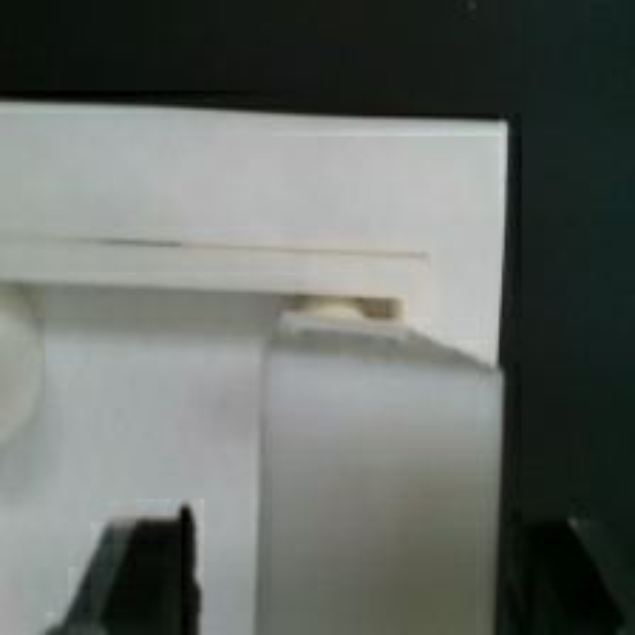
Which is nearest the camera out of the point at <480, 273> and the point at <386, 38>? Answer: It's the point at <480, 273>.
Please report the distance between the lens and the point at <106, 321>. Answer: It's roughly 14.8 centimeters from the lens.
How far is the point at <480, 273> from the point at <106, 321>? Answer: It comes to 11.7 centimeters.
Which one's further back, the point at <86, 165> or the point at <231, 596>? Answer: The point at <231, 596> is the more distant one.
